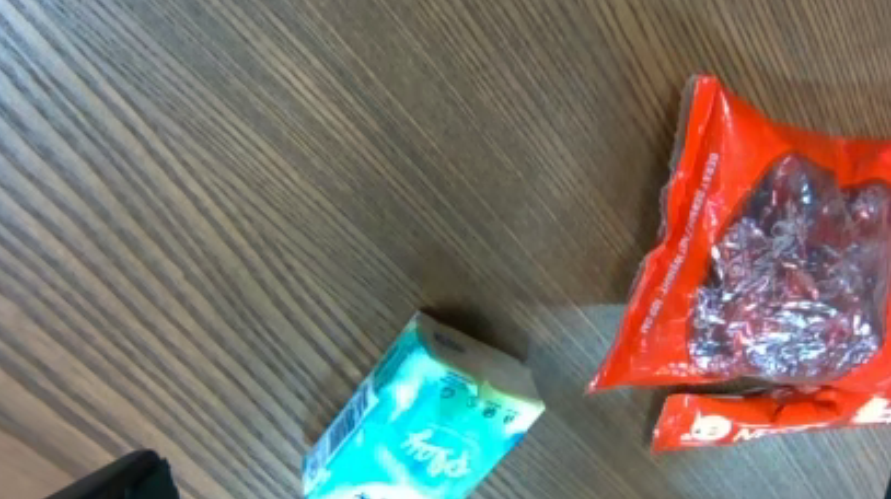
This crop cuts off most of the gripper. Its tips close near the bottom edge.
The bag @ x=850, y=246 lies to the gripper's right.
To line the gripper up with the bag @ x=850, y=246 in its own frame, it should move 103 mm to the right and 31 mm down.
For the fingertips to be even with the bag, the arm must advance 132 mm.
